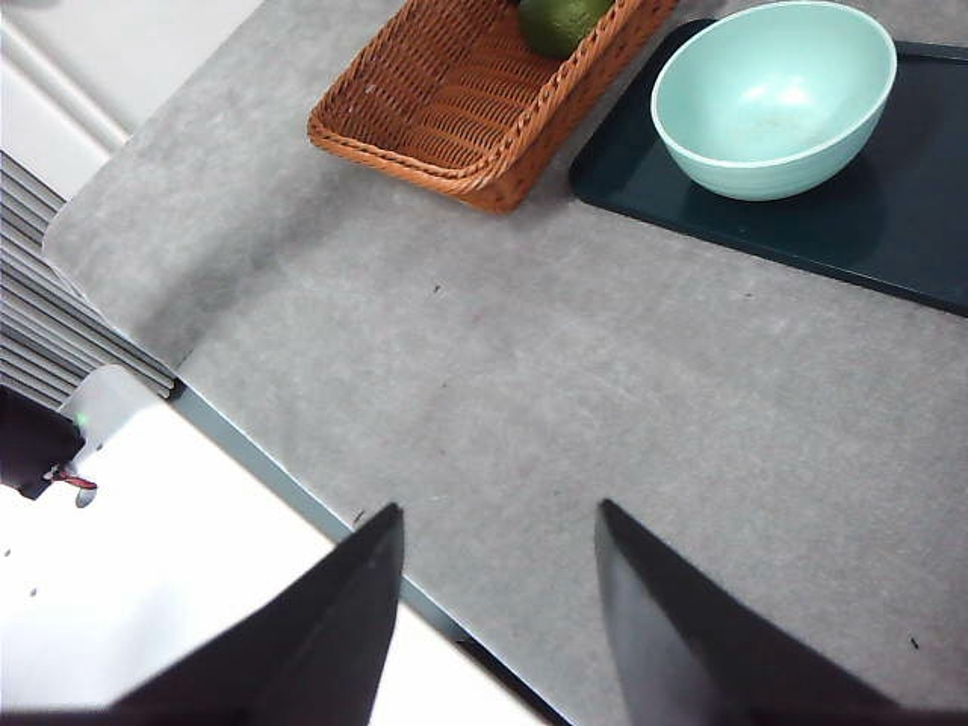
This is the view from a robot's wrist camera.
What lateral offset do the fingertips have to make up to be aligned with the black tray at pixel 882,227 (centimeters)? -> Right 19.9 centimeters.
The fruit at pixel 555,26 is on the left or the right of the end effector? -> Right.
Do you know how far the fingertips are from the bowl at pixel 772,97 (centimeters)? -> About 37.8 centimeters.
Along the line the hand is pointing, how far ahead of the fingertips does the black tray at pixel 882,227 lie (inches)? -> About 9.8 inches.
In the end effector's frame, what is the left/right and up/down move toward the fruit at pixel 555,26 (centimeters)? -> Right 4.0 centimeters; up 11.6 centimeters.
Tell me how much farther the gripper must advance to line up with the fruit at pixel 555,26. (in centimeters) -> About 41.0 centimeters.
